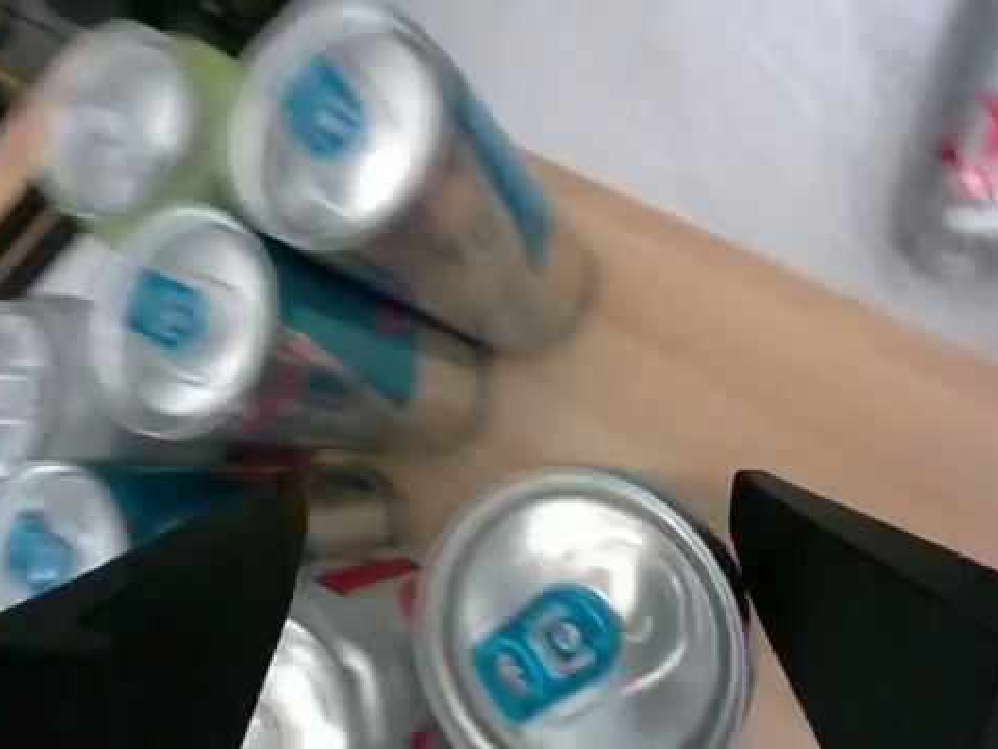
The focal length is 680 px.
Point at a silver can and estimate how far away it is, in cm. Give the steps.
Position in the image: (583, 614)
Edge pixels: (421, 608), (745, 608)
Size in pixels = 745 - 421 = 324 px
Real size ≈ 5.0 cm
Distance = focal length · real size / size in pixels = 680 · 5.0 / 324 = 10.5 cm
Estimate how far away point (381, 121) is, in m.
0.131
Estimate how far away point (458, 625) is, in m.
0.111
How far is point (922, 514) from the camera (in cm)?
19.7
